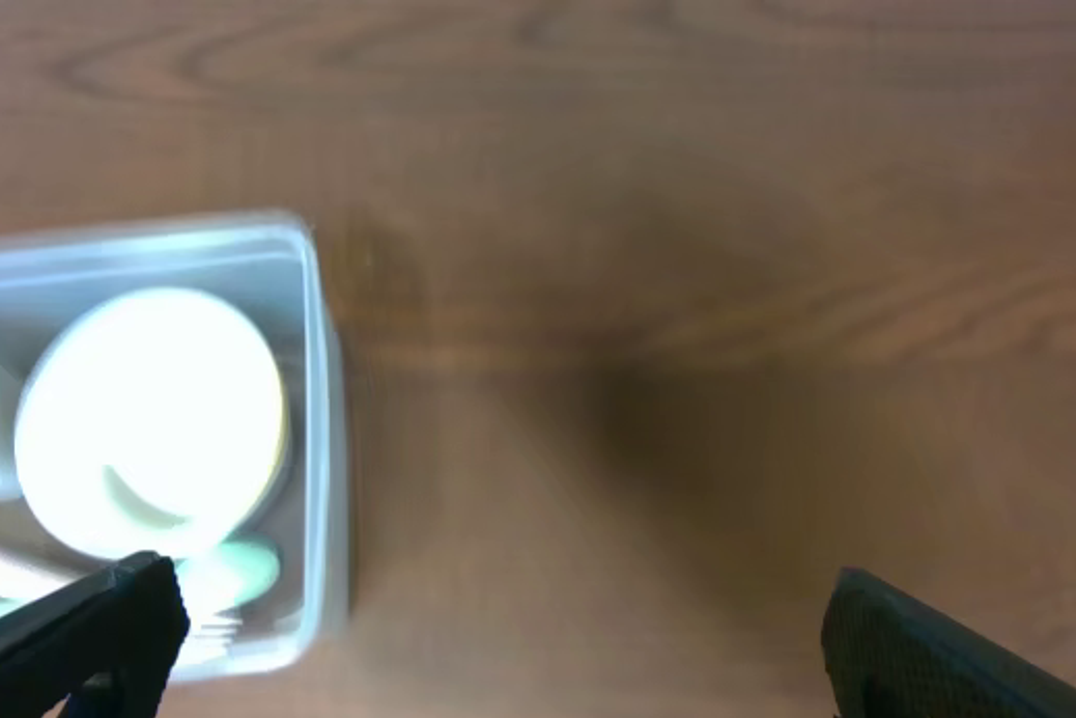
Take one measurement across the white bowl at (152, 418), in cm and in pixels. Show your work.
Real size ≈ 12.3 cm
Edges: (17, 423), (287, 423)
Apparent size = 287 - 17 = 270 px
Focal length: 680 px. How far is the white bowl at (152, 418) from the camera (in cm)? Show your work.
Distance from the camera = focal length * real size / apparent size = 680 * 12.3 / 270 = 31.0 cm
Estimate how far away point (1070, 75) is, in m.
0.45
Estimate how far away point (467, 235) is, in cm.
41.2
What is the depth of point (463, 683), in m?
0.32
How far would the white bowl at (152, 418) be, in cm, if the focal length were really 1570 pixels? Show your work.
Distance from the camera = focal length * real size / apparent size = 1570 * 12.3 / 270 = 71.5 cm
